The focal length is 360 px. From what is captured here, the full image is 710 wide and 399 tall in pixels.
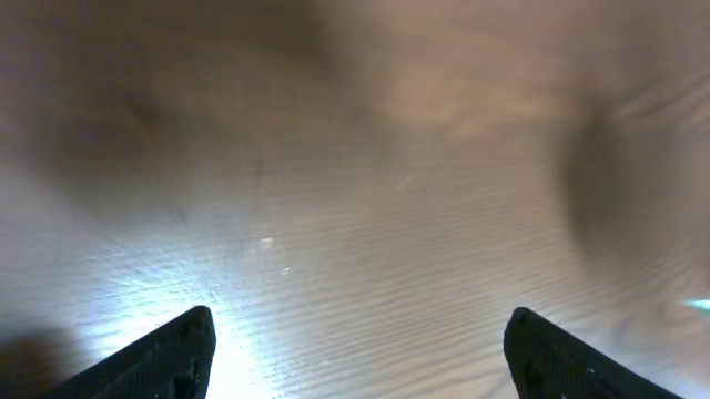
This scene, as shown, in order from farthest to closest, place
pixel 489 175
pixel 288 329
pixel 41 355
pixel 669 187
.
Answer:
pixel 669 187
pixel 489 175
pixel 288 329
pixel 41 355

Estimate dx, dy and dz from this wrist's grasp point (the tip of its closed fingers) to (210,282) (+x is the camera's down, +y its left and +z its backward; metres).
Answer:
(0.005, 0.069, -0.075)

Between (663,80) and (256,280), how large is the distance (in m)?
0.422

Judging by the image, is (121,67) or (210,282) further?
(210,282)

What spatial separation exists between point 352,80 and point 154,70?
93 mm

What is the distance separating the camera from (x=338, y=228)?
0.200m

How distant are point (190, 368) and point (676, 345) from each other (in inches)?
22.13

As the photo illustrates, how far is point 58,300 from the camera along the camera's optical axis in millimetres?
143

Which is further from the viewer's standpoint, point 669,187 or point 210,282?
point 669,187

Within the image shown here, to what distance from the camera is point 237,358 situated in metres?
0.181

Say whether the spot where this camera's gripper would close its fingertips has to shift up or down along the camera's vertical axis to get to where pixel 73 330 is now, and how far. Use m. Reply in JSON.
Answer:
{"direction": "down", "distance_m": 0.020}

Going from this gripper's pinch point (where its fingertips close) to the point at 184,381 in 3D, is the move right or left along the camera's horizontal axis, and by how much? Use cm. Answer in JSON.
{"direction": "left", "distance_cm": 3.9}

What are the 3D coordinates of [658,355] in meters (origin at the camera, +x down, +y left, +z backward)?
(0.180, -0.348, -0.413)

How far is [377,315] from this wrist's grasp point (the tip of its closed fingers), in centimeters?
13.0

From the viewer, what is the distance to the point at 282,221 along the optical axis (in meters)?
0.184

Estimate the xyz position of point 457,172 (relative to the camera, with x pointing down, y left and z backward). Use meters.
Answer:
(-0.018, -0.065, -0.237)

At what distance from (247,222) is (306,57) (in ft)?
0.286

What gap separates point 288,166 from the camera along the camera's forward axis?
0.182 metres

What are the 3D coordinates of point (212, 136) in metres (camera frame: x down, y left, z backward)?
(-0.029, 0.066, -0.163)

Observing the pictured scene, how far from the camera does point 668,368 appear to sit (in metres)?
0.427

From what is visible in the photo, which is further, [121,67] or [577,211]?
[577,211]

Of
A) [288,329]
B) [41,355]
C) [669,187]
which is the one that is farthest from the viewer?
[669,187]

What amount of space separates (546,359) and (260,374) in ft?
0.508

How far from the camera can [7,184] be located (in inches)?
5.18

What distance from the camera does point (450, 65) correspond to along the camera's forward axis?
0.224 metres

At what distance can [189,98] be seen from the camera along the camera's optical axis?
0.157 m

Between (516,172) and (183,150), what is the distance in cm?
22.0
